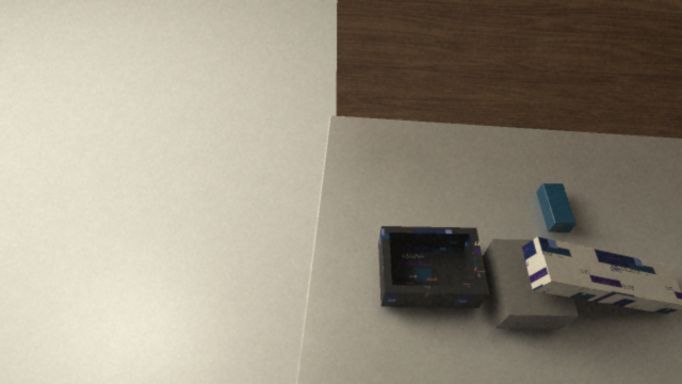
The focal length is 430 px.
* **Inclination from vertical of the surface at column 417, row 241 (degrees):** 1
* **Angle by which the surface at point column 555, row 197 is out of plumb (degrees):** 90
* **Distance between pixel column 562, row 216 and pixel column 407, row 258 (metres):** 0.199
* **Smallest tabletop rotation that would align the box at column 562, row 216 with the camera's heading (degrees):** 0
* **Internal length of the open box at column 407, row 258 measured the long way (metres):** 0.092
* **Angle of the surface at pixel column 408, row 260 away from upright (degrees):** 90
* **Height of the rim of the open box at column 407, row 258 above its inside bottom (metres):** 0.033
